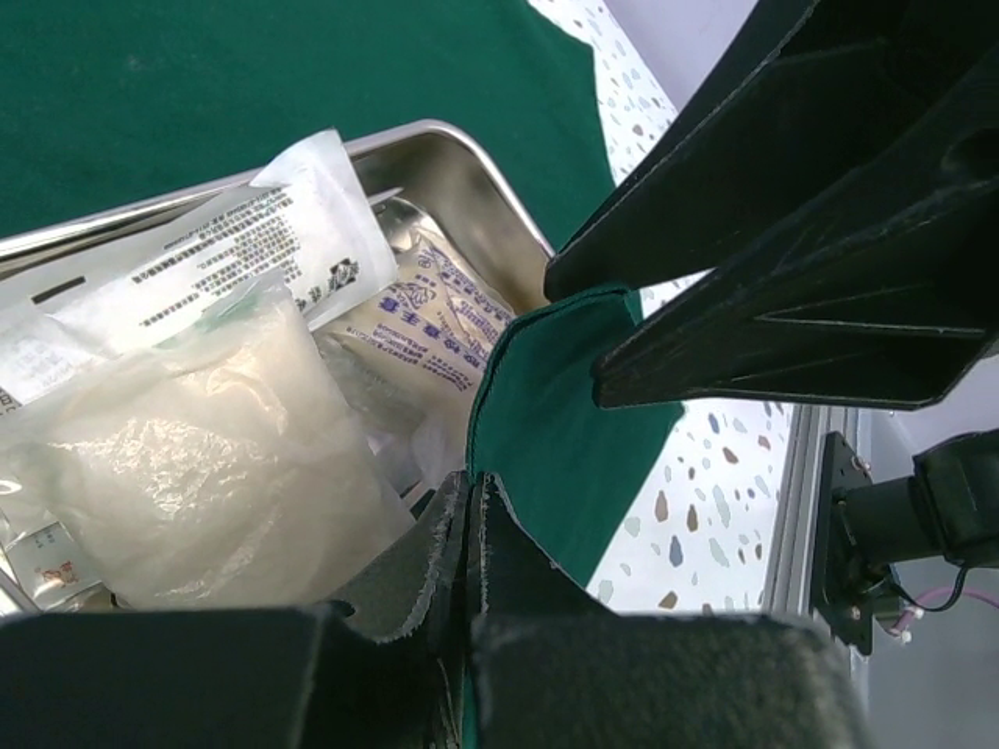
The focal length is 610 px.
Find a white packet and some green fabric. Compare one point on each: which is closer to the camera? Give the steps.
White packet: pixel (206, 464), depth ~ 15.4 cm
Green fabric: pixel (136, 100), depth ~ 22.3 cm
Depths: 15.4 < 22.3
Closer: white packet
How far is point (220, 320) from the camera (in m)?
0.18
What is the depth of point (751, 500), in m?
0.43
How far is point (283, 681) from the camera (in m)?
0.03
